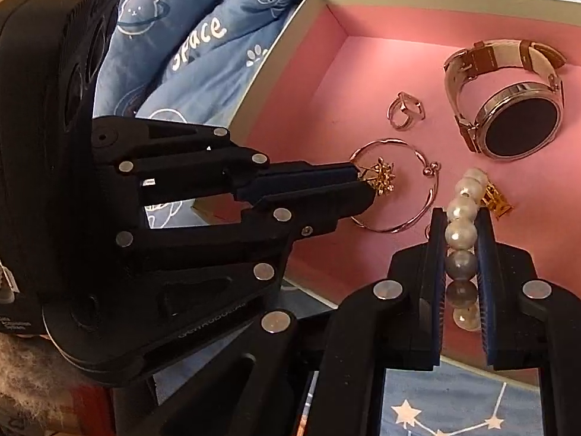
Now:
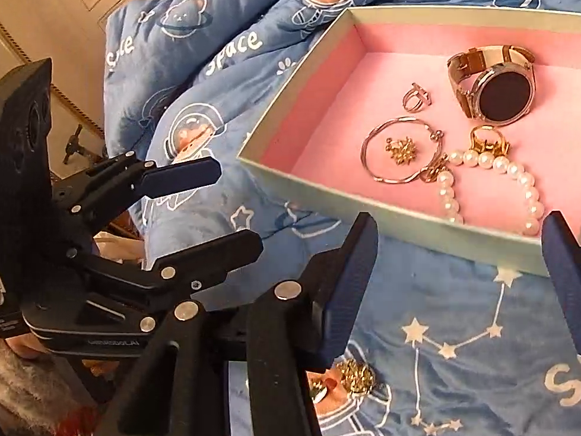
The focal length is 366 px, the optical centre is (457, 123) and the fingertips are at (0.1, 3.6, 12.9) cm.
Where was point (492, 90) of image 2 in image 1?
[504, 125]
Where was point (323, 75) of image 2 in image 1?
[295, 70]
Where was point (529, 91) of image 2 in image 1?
[556, 116]
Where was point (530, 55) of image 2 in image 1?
[558, 57]
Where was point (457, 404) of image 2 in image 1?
out of view
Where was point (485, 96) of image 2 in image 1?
[494, 133]
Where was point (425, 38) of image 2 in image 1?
[419, 23]
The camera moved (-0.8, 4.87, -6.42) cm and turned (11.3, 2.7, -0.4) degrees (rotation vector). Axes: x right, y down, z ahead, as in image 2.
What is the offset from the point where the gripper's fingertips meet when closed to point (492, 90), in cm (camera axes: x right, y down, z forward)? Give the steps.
Match in image 1: (504, 125)
Lens distortion: small
With the camera's turn undone = (504, 125) rotated by (-11.3, -2.7, 0.4) degrees = (487, 198)
Shift in y = 198 - 90 = 108 px
Pixels from centre = 198 - 123 = 75 px
Depth = (focal length × move down - pixels from centre × move ahead) / shift = (366 × 4.87 - 75 × (-6.42)) / 108 = (1782.42 - (-481.5)) / 108 = 2263.92 / 108 = 21.0 cm
Right of the camera = (x - centre x) × depth / focal length = (492 - 457) × 21.0 / 366 = 2.0 cm
Down from the camera = (y - centre y) × depth / focal length = (90 - 123) × 21.0 / 366 = -1.9 cm
Offset = (right, down, depth) - fingertips = (2.0, -1.9, 21.0) - (0.1, 3.6, 12.9) = (1.9, -5.5, 8.1) cm
Between the fingers? no
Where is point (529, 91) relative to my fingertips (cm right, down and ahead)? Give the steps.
Match in image 1: (556, 116)
Lens distortion: small
With the camera's turn undone = (556, 116) rotated by (-11.3, -2.7, 0.4) degrees = (539, 189)
Shift in y = 189 - 91 = 98 px
Pixels from centre = 189 - 123 = 66 px
Depth = (focal length × move down - pixels from centre × move ahead) / shift = (366 × 4.87 - 66 × (-6.42)) / 98 = (1782.42 - (-423.72)) / 98 = 2206.14 / 98 = 22.5 cm
Right of the camera = (x - centre x) × depth / focal length = (529 - 457) × 22.5 / 366 = 4.4 cm
Down from the camera = (y - centre y) × depth / focal length = (91 - 123) × 22.5 / 366 = -2.0 cm
Offset = (right, down, depth) - fingertips = (4.4, -2.0, 22.5) - (0.1, 3.6, 12.9) = (4.3, -5.6, 9.6) cm
Between the fingers? no
